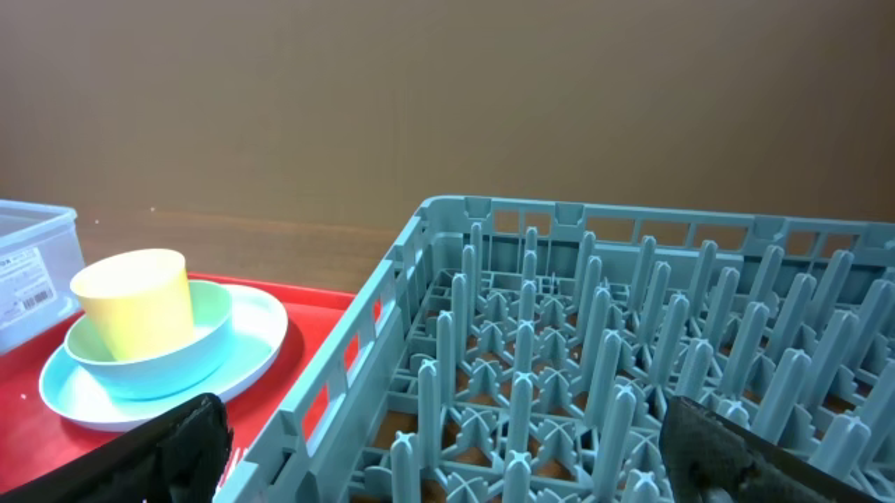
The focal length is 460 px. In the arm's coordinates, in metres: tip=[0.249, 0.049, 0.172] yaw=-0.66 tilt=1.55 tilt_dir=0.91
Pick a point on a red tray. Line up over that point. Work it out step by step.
Red tray: pixel (45, 440)
Going straight down, the gripper lands: below the image
Gap right in the image ≈ -0.276 m
Gap up in the image ≈ 0.154 m
Image right, in the arm's axes = (cos(yaw), sin(yaw)) = (cos(-0.66), sin(-0.66)) = (0.790, -0.613)
Image up, in the arm's axes = (-sin(yaw), cos(yaw)) = (0.613, 0.790)
Move = gap right × image right + gap up × image up = -0.276 × (0.790, -0.613) + 0.154 × (0.613, 0.790) = (-0.124, 0.291) m
Goal = tip + move = (0.249, 0.049) + (-0.124, 0.291) = (0.125, 0.340) m
Length of the move = √((-0.124)² + 0.291²) = 0.316 m
Lined up before the move (within 0.02 m)? 0.316 ≥ 0.02, so no
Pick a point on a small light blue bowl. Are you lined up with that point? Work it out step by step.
Small light blue bowl: pixel (150, 377)
Going straight down, the gripper lands: below the image
Gap right in the image ≈ -0.208 m
Gap up in the image ≈ 0.178 m
Image right, in the arm's axes = (cos(yaw), sin(yaw)) = (cos(-0.66), sin(-0.66)) = (0.790, -0.613)
Image up, in the arm's axes = (-sin(yaw), cos(yaw)) = (0.613, 0.790)
Move = gap right × image right + gap up × image up = -0.208 × (0.790, -0.613) + 0.178 × (0.613, 0.790) = (-0.055, 0.268) m
Goal = tip + move = (0.249, 0.049) + (-0.055, 0.268) = (0.194, 0.317) m
Length of the move = √((-0.055)² + 0.268²) = 0.274 m
Lined up (within 0.02 m)? 0.274 ≥ 0.02, so no
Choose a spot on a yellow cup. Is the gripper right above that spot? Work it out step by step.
Yellow cup: pixel (132, 287)
Going straight down, the gripper lands: below the image
Gap right in the image ≈ -0.227 m
Gap up in the image ≈ 0.212 m
Image right, in the arm's axes = (cos(yaw), sin(yaw)) = (cos(-0.66), sin(-0.66)) = (0.790, -0.613)
Image up, in the arm's axes = (-sin(yaw), cos(yaw)) = (0.613, 0.790)
Move = gap right × image right + gap up × image up = -0.227 × (0.790, -0.613) + 0.212 × (0.613, 0.790) = (-0.049, 0.307) m
Goal = tip + move = (0.249, 0.049) + (-0.049, 0.307) = (0.200, 0.356) m
Length of the move = √((-0.049)² + 0.307²) = 0.311 m
Lined up (within 0.02 m)? 0.311 ≥ 0.02, so no
